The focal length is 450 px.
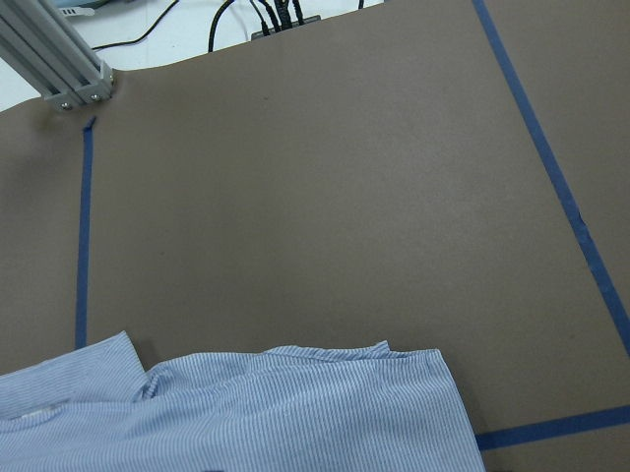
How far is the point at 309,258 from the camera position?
36.0 centimetres

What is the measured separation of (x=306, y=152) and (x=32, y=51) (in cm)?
26.1

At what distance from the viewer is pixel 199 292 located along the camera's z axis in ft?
1.203

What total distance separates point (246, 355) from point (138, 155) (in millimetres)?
224

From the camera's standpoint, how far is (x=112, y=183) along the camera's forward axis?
1.400 feet

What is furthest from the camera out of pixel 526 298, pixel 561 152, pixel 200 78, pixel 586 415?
pixel 200 78

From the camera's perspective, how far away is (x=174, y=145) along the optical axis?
0.431m

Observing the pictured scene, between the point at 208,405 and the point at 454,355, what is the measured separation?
0.178 metres

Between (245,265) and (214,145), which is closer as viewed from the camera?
(245,265)

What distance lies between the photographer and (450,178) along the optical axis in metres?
0.365

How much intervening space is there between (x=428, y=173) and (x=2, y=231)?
39.6cm

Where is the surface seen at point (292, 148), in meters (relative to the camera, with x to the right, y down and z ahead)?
(-0.021, -0.076, 0.405)

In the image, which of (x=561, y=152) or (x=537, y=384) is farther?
(x=561, y=152)

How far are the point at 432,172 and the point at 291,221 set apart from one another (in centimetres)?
12.2

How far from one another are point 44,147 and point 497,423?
1.564 ft

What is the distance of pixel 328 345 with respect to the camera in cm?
33.2

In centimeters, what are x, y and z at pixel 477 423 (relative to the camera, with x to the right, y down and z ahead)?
(10.5, 12.3, 29.5)

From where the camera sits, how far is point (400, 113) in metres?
0.399

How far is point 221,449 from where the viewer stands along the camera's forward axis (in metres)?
0.314

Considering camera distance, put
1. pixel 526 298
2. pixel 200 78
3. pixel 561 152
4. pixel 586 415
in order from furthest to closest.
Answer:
pixel 200 78, pixel 561 152, pixel 526 298, pixel 586 415

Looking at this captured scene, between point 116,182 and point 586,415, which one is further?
point 116,182

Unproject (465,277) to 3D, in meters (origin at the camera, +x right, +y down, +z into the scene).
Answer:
(0.109, 0.032, 0.332)

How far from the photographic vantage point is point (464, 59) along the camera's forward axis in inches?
16.09
